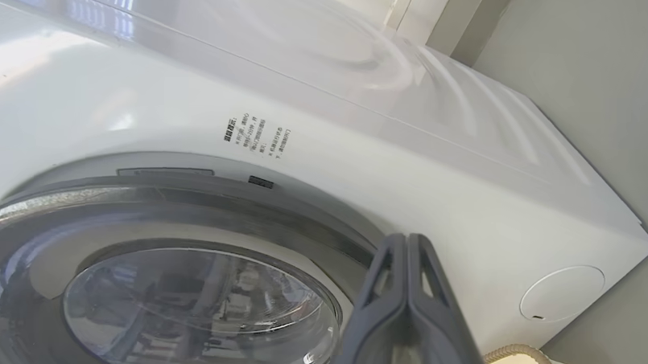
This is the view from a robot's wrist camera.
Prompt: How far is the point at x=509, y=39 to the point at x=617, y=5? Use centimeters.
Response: Just about 27.3 centimeters.

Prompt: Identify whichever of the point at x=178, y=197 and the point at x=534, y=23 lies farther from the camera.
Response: It would be the point at x=534, y=23.

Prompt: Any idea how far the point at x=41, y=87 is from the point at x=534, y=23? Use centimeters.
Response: Close to 78.6 centimeters.

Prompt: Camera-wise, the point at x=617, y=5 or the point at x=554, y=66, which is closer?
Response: Closer: the point at x=617, y=5

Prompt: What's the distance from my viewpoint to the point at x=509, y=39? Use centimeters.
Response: Roughly 78.7 centimeters from the viewpoint.

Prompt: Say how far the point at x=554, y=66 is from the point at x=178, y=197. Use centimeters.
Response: About 63.9 centimeters.

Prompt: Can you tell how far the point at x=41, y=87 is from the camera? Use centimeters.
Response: Approximately 27.9 centimeters.

